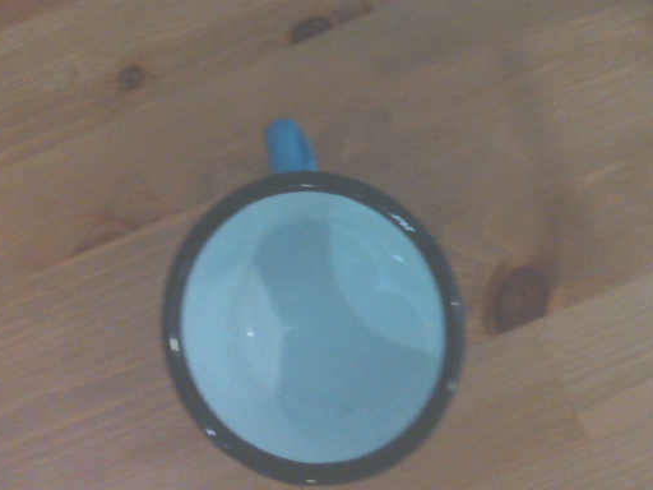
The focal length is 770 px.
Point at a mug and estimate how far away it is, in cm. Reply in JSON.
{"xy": [310, 324], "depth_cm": 30.6}
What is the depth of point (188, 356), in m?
0.234
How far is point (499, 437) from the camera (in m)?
0.295
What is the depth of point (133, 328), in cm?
31.3
